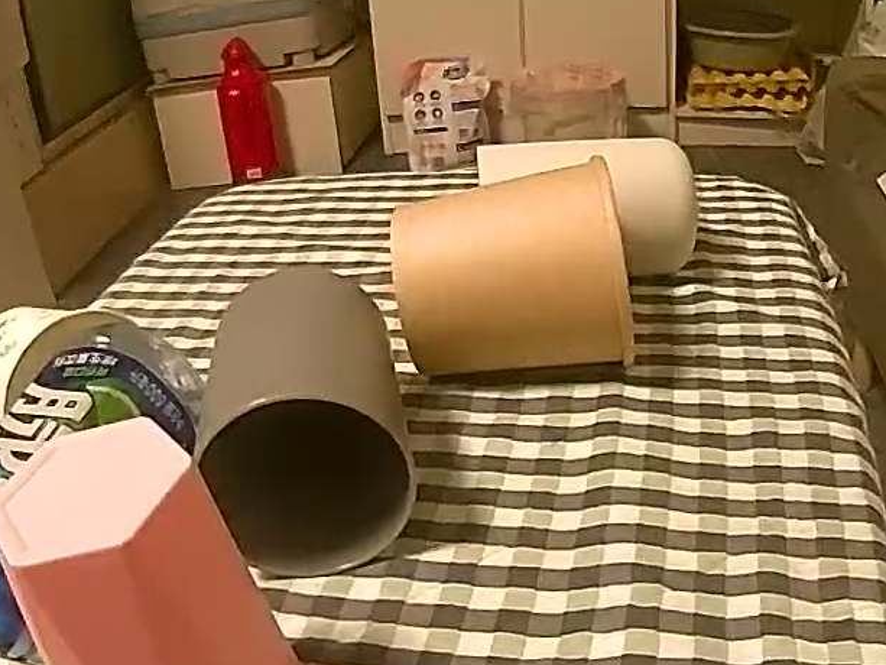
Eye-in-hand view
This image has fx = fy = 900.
Prompt: If someone looked at this image through the back of the sheet, on which side of the brown paper cup located at (512,275) would they see the gray cup located at (304,451), left or right?
a) right b) left
Response: a

Prompt: To crop this photo so the gray cup located at (304,451) is cut out but the brown paper cup located at (512,275) stays in, which side should be trimmed: left or right?
a) left b) right
Response: a

